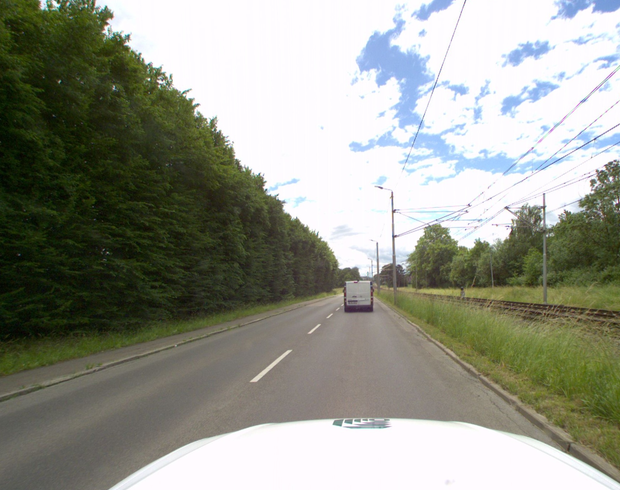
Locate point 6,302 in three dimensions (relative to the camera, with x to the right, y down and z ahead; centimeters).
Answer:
(-826, 165, 1078)

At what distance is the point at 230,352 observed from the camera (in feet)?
28.7

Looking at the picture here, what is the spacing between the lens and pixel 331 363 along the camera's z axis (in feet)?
22.5

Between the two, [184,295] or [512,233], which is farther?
[512,233]

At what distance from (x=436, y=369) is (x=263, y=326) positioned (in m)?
9.93

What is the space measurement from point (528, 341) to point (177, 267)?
1781 cm

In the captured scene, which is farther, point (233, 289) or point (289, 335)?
point (233, 289)

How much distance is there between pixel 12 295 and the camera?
1105 cm

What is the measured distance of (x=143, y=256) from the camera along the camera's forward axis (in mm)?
15803

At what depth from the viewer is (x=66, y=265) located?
12473 millimetres

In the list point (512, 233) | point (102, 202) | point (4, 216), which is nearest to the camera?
point (4, 216)

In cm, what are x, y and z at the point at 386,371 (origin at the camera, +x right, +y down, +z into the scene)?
(140, 224, 594)

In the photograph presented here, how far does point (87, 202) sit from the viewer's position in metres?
12.5

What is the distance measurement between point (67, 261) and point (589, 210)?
165ft

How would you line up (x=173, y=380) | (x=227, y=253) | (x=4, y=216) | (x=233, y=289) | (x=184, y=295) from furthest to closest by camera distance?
(x=233, y=289), (x=227, y=253), (x=184, y=295), (x=4, y=216), (x=173, y=380)

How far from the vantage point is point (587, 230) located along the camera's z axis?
3650 centimetres

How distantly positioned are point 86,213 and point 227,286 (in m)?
13.3

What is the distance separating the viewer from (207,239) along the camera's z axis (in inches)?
826

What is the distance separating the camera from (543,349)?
455 cm

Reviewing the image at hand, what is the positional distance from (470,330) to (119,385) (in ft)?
23.1

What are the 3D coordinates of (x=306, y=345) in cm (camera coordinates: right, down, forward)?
(-6, 265, 912)

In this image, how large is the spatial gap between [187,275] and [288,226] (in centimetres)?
2515

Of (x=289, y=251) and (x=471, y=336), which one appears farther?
(x=289, y=251)
